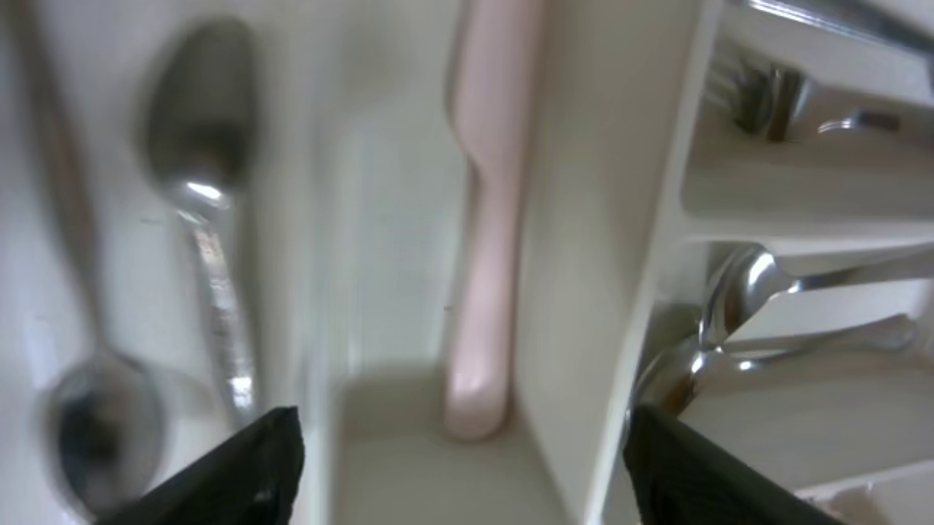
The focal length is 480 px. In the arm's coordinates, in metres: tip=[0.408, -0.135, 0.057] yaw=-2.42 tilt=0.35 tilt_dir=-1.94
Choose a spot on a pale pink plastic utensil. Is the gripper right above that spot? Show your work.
Pale pink plastic utensil: at (493, 79)
Where the gripper would land: (404, 309)
Offset right in the picture ≈ 0.028 m
Offset up in the picture ≈ 0.071 m
Picture right, in the arm's axes = (cos(yaw), sin(yaw)) = (cos(-2.42), sin(-2.42)) = (-0.751, -0.661)
Picture up, in the arm's axes = (-sin(yaw), cos(yaw)) = (0.661, -0.751)
Move = offset right × picture right + offset up × picture up = 0.028 × (-0.751, -0.661) + 0.071 × (0.661, -0.751) = (0.026, -0.072) m
New position = tip + move = (0.408, -0.135) + (0.026, -0.072) = (0.434, -0.207) m
Length of the move = √(0.026² + (-0.072)²) = 0.077 m
Lined up (within 0.02 m)? 0.077 ≥ 0.02, so no
